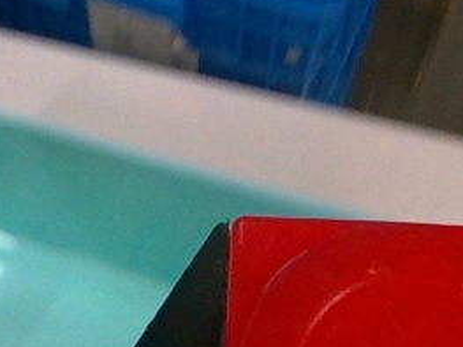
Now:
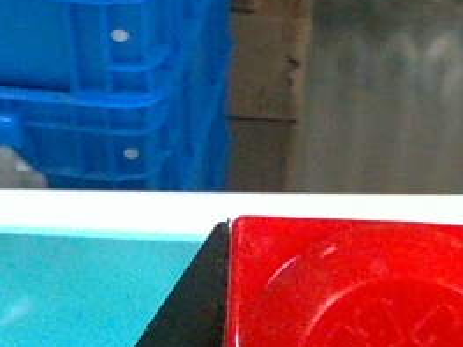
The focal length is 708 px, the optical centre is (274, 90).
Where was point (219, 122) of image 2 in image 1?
[371, 8]
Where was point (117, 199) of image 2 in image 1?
[275, 107]
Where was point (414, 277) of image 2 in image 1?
on the gripper
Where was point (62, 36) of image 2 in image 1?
out of view
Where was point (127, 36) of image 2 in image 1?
out of view
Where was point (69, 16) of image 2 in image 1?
out of view
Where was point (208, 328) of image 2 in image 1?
on the gripper
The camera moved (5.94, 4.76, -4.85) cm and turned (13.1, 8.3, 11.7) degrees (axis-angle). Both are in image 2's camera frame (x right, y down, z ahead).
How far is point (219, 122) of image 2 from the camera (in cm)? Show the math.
In image 1: (371, 8)
Lens distortion: small
Without the rotation = (371, 8) rotated by (-13.1, -8.3, -11.7) degrees = (266, 162)
Shift in x = 266 - 219 = 47 px
Pixels from centre = 266 - 274 = -8 px
Depth = (focal length × move right - pixels from centre × move ahead) / shift = (708 × 5.94 - (-8) × (-4.85)) / 47 = (4205.52 - 38.8) / 47 = 4166.72 / 47 = 88.7 cm
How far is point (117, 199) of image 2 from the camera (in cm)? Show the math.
In image 1: (275, 107)
Lens distortion: small
Without the rotation = (275, 107) rotated by (-13.1, -8.3, -11.7) degrees = (191, 283)
Shift in y = 283 - 199 = 84 px
Pixels from centre = 283 - 90 = 193 px
Depth = (focal length × move down - pixels from centre × move ahead) / shift = (708 × 4.76 - 193 × (-4.85)) / 84 = (3370.08 - (-936.05)) / 84 = 4306.13 / 84 = 51.3 cm
